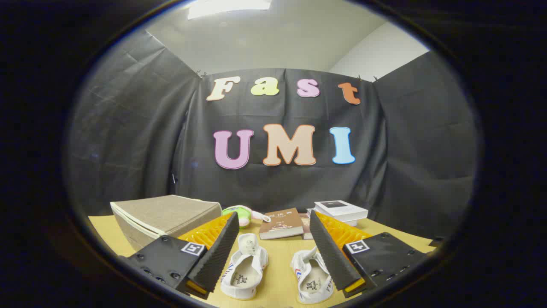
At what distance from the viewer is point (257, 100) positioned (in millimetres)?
1057

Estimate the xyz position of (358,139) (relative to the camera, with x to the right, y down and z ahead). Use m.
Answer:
(0.659, -0.186, 0.987)

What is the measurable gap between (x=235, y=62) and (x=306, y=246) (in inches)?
72.22

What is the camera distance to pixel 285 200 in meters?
0.932

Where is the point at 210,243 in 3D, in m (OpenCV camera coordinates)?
(-0.048, 0.070, 0.076)

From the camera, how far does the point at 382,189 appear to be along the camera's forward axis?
0.900 meters

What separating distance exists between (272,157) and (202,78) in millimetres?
1274

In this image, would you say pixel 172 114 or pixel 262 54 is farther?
pixel 262 54

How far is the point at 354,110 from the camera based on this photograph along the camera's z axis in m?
1.030

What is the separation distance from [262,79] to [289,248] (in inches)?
55.03

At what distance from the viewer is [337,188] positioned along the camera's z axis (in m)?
0.930

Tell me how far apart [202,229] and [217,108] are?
1203mm

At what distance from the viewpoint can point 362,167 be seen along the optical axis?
0.930 meters

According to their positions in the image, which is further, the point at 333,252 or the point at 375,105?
the point at 375,105

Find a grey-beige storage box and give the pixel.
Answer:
(166,215)

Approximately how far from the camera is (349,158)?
965mm

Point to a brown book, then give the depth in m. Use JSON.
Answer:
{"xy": [281, 223], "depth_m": 0.509}

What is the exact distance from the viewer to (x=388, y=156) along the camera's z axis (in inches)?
35.85

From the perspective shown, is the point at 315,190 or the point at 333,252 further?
the point at 315,190
